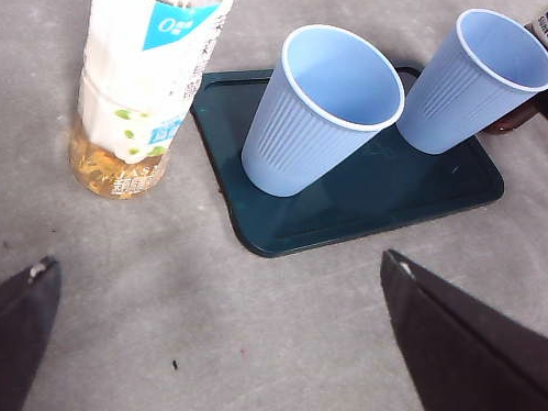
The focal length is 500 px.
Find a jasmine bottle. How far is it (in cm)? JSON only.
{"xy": [154, 48], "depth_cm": 22.0}
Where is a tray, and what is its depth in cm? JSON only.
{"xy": [357, 202], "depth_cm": 39.0}
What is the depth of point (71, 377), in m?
0.272
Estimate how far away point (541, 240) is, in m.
0.435
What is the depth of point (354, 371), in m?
0.321
